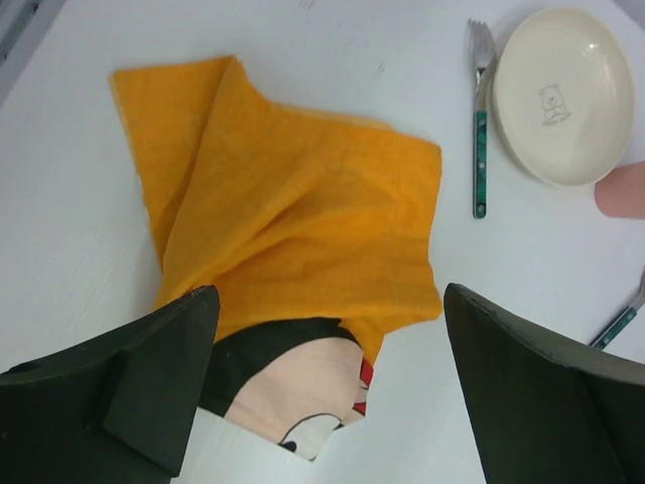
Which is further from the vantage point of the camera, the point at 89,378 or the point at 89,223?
the point at 89,223

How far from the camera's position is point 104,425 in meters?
0.076

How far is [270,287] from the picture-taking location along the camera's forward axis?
1.084 ft

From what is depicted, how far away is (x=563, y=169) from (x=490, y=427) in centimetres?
44.7

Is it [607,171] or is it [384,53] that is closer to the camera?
[384,53]

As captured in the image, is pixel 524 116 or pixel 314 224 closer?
pixel 314 224

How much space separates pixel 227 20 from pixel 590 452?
393 millimetres

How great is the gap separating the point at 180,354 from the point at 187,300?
0.017 metres

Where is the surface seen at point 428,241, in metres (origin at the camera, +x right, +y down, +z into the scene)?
(0.106, -0.001, 0.413)

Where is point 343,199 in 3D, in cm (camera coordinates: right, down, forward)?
(1.5, -4.2, 38.4)

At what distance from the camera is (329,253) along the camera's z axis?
36.8cm

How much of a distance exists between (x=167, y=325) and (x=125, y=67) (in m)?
0.309

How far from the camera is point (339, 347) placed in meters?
0.349

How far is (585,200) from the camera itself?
0.479 metres

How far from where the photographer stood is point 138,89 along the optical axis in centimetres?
33.1

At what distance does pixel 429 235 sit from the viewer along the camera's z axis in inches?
16.35

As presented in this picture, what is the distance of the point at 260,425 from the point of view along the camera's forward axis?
34.9 cm

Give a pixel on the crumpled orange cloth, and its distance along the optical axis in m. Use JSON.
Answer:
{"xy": [292, 201], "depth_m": 0.325}
